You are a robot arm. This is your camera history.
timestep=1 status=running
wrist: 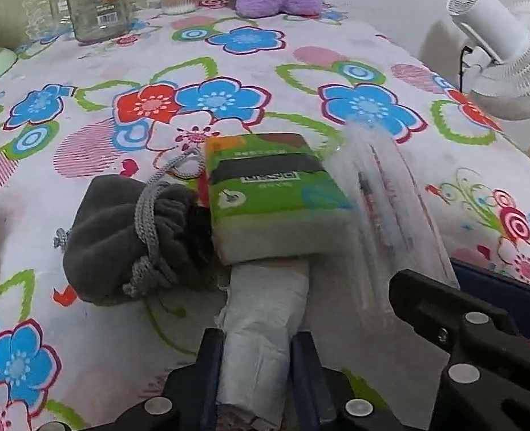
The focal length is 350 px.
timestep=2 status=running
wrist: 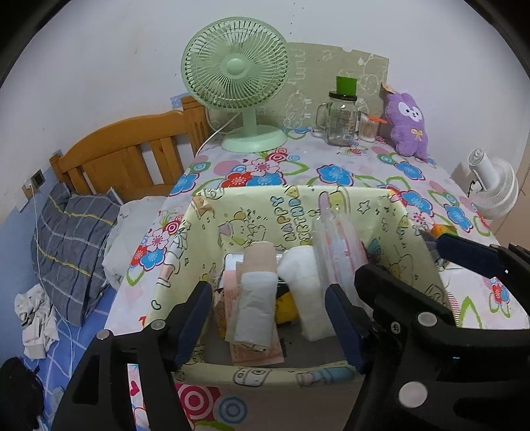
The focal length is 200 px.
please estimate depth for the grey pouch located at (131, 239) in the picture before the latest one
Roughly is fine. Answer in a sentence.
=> The camera is separated from the grey pouch located at (131, 239) in the picture before the latest one by 120 millimeters.
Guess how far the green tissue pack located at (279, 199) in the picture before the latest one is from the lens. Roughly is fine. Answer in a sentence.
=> Looking through the camera, the green tissue pack located at (279, 199) in the picture before the latest one is about 131 millimeters away.
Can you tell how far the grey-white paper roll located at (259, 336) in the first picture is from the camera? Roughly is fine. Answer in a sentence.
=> The grey-white paper roll located at (259, 336) in the first picture has a depth from the camera of 109 millimeters.
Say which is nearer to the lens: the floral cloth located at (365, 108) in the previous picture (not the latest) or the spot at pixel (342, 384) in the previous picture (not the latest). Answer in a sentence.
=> Comparing the floral cloth located at (365, 108) in the previous picture (not the latest) and the spot at pixel (342, 384) in the previous picture (not the latest), the smaller distance from the camera belongs to the spot at pixel (342, 384) in the previous picture (not the latest).
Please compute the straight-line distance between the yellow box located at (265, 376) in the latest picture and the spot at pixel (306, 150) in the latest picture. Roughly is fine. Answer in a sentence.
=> The straight-line distance between the yellow box located at (265, 376) in the latest picture and the spot at pixel (306, 150) in the latest picture is 469 millimeters.
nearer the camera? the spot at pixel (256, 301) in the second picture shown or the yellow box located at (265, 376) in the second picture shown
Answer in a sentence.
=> Of the spot at pixel (256, 301) in the second picture shown and the yellow box located at (265, 376) in the second picture shown, the camera is closer to the yellow box located at (265, 376) in the second picture shown.
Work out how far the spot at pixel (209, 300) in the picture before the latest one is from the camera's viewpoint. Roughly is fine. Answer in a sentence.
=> The spot at pixel (209, 300) in the picture before the latest one is at a depth of 141 millimeters.
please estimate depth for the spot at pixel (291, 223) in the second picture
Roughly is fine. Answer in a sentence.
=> Along the camera's viewing axis, the spot at pixel (291, 223) in the second picture is 198 millimeters out.
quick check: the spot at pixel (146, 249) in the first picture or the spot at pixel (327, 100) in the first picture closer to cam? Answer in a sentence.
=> Between the spot at pixel (146, 249) in the first picture and the spot at pixel (327, 100) in the first picture, the one closer to the camera is the spot at pixel (146, 249) in the first picture.
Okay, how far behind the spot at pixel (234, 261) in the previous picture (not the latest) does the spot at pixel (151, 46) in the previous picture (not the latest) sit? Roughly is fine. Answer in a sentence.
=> The depth gap between the spot at pixel (234, 261) in the previous picture (not the latest) and the farther spot at pixel (151, 46) in the previous picture (not the latest) is 205 millimeters.
